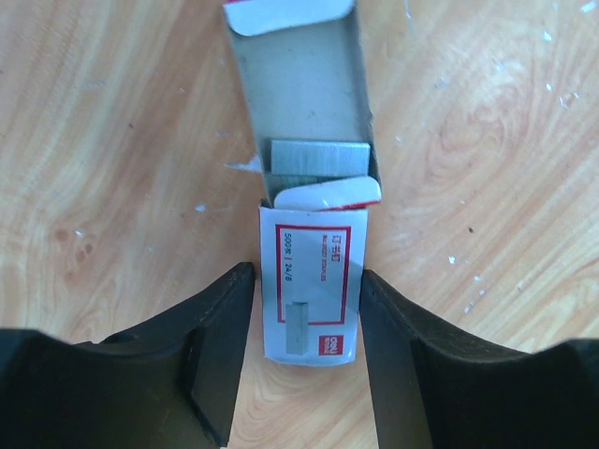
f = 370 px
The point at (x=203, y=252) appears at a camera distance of 15 centimetres.
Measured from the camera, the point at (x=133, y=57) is 12 centimetres away.
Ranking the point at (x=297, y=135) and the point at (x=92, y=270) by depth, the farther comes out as the point at (x=92, y=270).
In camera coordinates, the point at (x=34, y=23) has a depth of 12 centimetres.
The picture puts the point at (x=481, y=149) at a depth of 13 centimetres.
